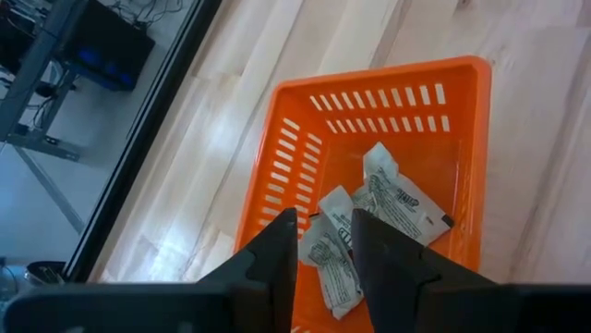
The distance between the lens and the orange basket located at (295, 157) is 0.190 meters.
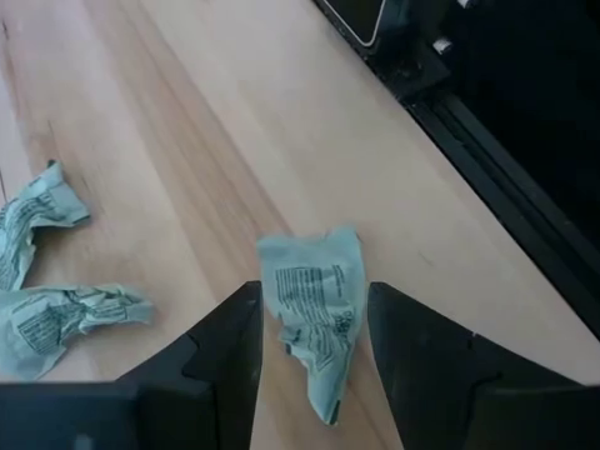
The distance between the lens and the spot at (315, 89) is 0.167 meters.
